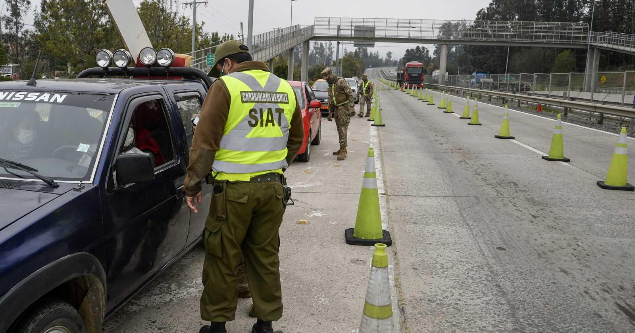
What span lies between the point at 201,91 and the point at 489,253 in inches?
130

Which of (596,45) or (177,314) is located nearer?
(177,314)

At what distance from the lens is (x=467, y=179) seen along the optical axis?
30.5ft

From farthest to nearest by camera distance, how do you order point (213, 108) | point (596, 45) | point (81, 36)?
point (596, 45) > point (81, 36) > point (213, 108)

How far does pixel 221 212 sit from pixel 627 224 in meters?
5.54

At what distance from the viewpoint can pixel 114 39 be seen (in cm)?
3128

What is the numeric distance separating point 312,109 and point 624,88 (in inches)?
611

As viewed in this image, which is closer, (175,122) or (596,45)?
(175,122)

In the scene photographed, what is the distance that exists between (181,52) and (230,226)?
37673 millimetres

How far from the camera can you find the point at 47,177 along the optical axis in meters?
3.10

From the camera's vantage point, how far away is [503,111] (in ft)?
86.3

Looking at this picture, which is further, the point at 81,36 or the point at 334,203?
the point at 81,36

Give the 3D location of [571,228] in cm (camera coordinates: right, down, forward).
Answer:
(304, 74, 643)

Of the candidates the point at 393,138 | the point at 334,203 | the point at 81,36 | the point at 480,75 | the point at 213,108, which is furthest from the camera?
the point at 480,75

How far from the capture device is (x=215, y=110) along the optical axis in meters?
3.27

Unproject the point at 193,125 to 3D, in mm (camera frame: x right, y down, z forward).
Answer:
(-1082, -357, 4676)

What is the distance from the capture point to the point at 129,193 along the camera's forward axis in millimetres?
3373

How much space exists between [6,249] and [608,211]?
23.6 ft

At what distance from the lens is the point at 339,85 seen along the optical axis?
39.4ft

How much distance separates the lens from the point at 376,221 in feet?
18.9

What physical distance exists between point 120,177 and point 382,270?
1.60m

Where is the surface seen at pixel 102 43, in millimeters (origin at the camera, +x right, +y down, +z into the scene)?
(-12120, -6963, 30375)

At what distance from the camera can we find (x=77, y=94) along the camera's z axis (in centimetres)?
357
